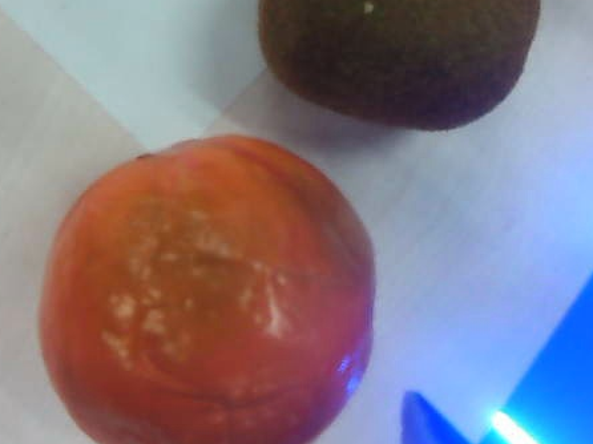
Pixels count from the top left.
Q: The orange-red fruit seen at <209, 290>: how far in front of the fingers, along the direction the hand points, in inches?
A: 0.9 in
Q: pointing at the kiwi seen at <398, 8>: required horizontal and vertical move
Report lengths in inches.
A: 1.9 in to the right and 1.7 in up
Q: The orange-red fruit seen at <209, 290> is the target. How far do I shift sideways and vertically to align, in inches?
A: 0.2 in to the right and 0.1 in up
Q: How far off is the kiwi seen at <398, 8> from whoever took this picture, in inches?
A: 5.5 in
